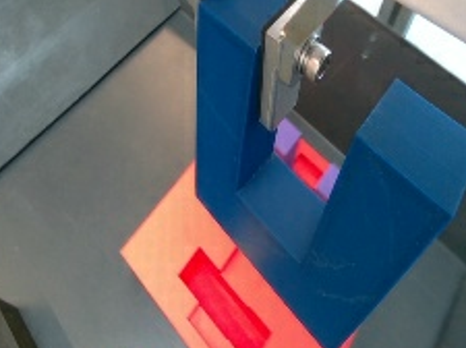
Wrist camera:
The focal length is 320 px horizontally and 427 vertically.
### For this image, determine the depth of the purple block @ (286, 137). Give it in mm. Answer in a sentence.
The purple block @ (286, 137) sits about 357 mm away.

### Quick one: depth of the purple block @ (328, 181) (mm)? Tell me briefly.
335 mm or so.

